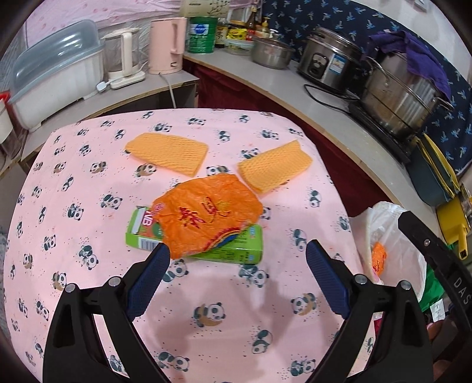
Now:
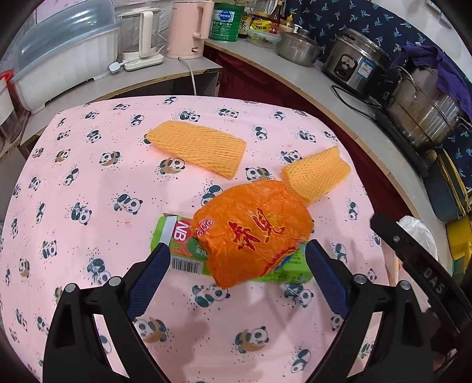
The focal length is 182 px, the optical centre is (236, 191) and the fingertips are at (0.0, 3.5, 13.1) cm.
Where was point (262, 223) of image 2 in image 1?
[208, 208]
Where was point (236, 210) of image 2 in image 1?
[187, 198]
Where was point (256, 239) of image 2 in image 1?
[202, 220]
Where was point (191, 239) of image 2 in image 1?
[155, 224]
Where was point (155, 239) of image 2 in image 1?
[130, 227]
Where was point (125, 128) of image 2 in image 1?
[110, 142]
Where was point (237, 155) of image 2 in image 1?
[199, 157]
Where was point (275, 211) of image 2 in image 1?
[225, 199]
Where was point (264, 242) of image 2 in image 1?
[209, 223]
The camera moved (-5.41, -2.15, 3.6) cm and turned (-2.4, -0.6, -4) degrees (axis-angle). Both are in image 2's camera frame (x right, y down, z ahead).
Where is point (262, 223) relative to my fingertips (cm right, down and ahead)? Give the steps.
Same point in image 1: (208, 208)
Lens distortion: small
Without the rotation = (208, 208) rotated by (2.4, 0.6, 4) degrees = (209, 198)
Disparity in x = 209 - 262 = -53 px
Pixels from centre = 209 - 236 = -27 px
Depth = (focal length * move right - pixels from centre * move ahead) / disparity = (182 * (-5.41) - (-27) * 3.6) / (-53) = (-984.62 - (-97.2)) / (-53) = -887.42 / (-53) = 16.7 cm
Right of the camera = (x - centre x) * depth / focal length = (262 - 236) * 16.7 / 182 = 2.4 cm
Down from the camera = (y - centre y) * depth / focal length = (223 - 191) * 16.7 / 182 = 2.9 cm
Offset = (right, down, depth) - fingertips = (2.4, 2.9, 16.7) - (0.0, 3.5, 13.1) = (2.4, -0.6, 3.6) cm
Between the fingers? no
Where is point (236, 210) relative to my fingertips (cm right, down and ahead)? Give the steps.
Same point in image 1: (187, 198)
Lens distortion: small
Without the rotation = (187, 198) rotated by (2.4, 0.6, 4) degrees = (189, 187)
Disparity in x = 189 - 236 = -47 px
Pixels from centre = 189 - 236 = -47 px
Depth = (focal length * move right - pixels from centre * move ahead) / disparity = (182 * (-5.41) - (-47) * 3.6) / (-47) = (-984.62 - (-169.2)) / (-47) = -815.42 / (-47) = 17.3 cm
Right of the camera = (x - centre x) * depth / focal length = (236 - 236) * 17.3 / 182 = 0.0 cm
Down from the camera = (y - centre y) * depth / focal length = (210 - 191) * 17.3 / 182 = 1.8 cm
Offset = (right, down, depth) - fingertips = (0.0, 1.8, 17.3) - (0.0, 3.5, 13.1) = (0.0, -1.7, 4.2) cm
Between the fingers? no
